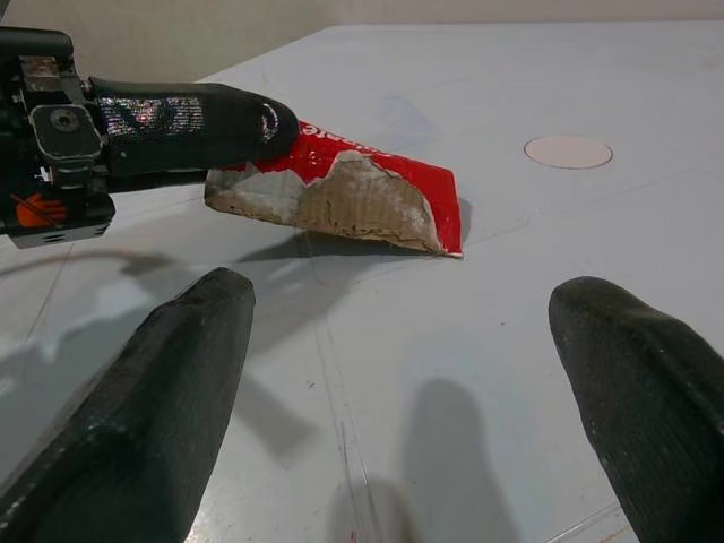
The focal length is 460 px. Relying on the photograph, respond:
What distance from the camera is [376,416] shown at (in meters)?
0.142

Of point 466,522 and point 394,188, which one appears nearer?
point 466,522

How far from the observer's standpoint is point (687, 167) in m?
0.247

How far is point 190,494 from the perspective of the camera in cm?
7.1

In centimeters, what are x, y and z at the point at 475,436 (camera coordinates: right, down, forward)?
(3.4, 5.0, 13.4)

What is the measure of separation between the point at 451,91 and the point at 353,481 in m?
0.338

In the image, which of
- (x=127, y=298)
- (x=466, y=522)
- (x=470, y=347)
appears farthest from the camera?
(x=127, y=298)

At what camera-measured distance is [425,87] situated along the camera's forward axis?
15.58 inches

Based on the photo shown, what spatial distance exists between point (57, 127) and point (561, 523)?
0.546 ft

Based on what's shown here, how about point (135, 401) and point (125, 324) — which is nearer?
point (135, 401)

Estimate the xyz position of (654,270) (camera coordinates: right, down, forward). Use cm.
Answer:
(11.8, 0.2, 18.5)

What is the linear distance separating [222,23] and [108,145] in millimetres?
806

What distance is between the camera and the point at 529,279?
0.186 metres

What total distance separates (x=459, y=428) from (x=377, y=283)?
2.83 inches

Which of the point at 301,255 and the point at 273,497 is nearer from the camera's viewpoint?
the point at 273,497

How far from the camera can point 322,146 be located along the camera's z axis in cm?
18.8

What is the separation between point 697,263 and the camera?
0.611 feet

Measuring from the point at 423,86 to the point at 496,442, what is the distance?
0.338 meters

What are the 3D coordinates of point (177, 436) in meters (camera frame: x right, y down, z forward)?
(-0.026, 0.024, 0.063)

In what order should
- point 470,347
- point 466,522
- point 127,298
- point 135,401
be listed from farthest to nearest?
point 127,298
point 470,347
point 466,522
point 135,401

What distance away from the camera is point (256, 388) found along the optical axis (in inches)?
6.07

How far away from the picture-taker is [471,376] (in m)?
0.151

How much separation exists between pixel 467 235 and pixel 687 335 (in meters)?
0.146
